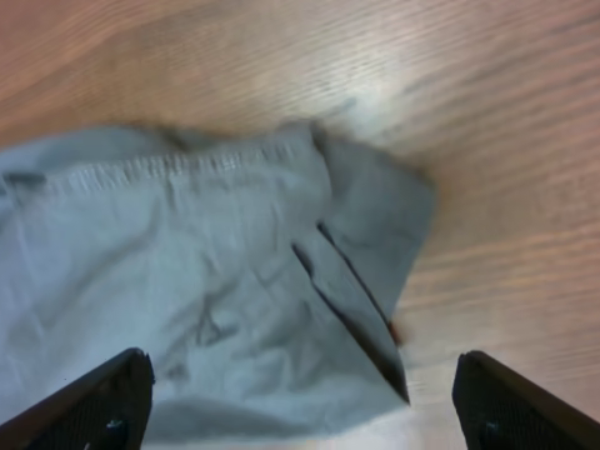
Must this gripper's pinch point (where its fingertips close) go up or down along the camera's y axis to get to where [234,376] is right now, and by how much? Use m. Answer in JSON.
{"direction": "down", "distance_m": 0.073}

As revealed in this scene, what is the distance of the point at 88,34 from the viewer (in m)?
0.29

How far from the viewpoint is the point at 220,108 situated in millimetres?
286

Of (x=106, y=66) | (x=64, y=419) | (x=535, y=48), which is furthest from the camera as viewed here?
(x=106, y=66)

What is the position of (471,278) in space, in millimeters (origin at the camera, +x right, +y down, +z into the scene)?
(118, 36, 276)

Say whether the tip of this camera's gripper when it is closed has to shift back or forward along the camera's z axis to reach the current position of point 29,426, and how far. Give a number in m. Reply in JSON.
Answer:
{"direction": "back", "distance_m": 0.036}

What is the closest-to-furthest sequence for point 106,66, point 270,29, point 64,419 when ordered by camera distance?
point 64,419
point 270,29
point 106,66

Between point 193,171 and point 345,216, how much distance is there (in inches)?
4.21

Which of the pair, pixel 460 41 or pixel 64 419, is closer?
pixel 64 419

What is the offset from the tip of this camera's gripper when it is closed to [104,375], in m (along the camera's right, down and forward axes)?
(-0.037, -0.006, -0.018)

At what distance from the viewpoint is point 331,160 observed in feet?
0.90

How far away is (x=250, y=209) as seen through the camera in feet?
0.88

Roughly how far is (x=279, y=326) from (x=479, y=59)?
0.22 meters

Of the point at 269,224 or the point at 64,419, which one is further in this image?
the point at 269,224

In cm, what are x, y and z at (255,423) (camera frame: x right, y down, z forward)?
(-3.1, 14.1, 28.8)

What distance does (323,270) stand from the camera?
28.5 centimetres

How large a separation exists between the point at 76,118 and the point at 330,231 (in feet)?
0.70

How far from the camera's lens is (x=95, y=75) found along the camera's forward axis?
0.30 metres

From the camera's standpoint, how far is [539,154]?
251 millimetres

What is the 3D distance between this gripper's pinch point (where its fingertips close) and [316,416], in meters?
0.20

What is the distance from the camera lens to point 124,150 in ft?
0.94

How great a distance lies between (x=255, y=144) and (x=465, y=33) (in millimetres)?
148

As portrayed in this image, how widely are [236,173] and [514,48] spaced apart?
0.19 meters

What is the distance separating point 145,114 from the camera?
29.9 centimetres

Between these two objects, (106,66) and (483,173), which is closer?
(483,173)

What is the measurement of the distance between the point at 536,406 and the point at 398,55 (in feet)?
0.77

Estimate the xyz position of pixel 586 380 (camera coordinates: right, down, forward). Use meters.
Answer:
(0.198, 0.107, 0.276)
